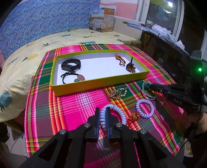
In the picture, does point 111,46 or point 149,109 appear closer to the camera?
point 149,109

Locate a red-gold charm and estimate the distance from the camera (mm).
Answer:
[134,117], 138 mm

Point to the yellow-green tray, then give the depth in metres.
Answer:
[98,84], 0.176 metres

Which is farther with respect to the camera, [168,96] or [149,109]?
[149,109]

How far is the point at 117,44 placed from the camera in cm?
44.9

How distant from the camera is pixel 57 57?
0.723ft

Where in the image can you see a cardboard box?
(102, 19)

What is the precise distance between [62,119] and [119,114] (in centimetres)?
10.7

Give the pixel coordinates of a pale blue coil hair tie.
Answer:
(116, 110)

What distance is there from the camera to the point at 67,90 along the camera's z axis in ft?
0.51

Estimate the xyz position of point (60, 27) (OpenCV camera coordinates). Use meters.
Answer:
(-0.700, -1.033, 0.892)

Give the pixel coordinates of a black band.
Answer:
(71, 65)

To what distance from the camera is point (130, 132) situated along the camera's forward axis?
6.5cm

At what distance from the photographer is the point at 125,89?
0.632 feet

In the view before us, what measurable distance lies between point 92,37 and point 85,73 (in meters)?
0.83

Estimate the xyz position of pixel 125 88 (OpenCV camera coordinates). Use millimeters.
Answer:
(59, -1, 194)

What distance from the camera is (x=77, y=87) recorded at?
0.16m

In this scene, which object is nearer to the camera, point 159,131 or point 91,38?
point 159,131

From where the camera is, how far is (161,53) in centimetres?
97.2

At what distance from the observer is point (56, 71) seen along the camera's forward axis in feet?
0.66

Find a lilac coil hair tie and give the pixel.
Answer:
(145,108)

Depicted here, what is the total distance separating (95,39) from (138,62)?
2.233 feet

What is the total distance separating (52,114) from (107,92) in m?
0.13
